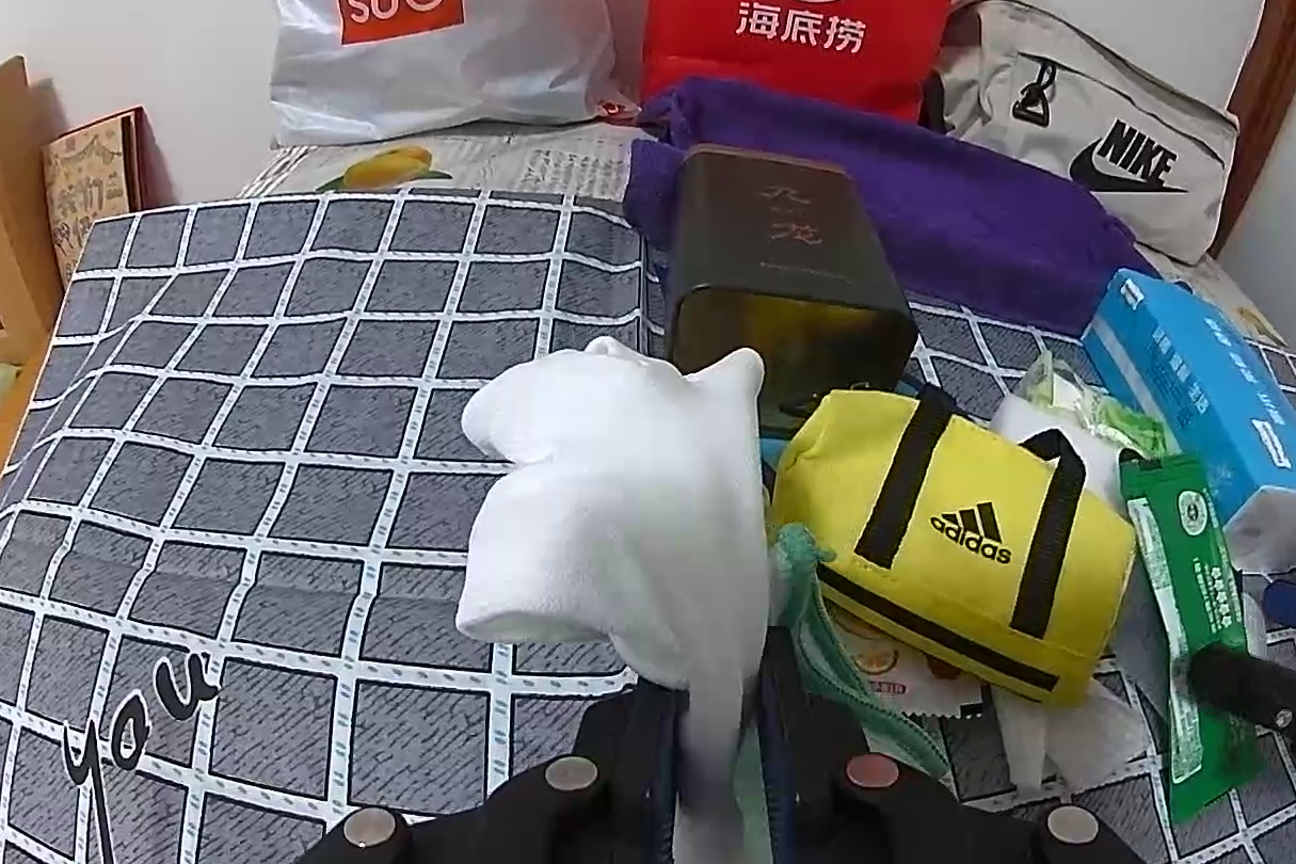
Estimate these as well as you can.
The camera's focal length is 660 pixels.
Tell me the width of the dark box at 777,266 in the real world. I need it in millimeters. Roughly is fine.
About 77 millimeters.
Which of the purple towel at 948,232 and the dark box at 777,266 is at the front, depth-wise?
The dark box.
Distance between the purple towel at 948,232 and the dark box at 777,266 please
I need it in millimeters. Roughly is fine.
About 151 millimeters.
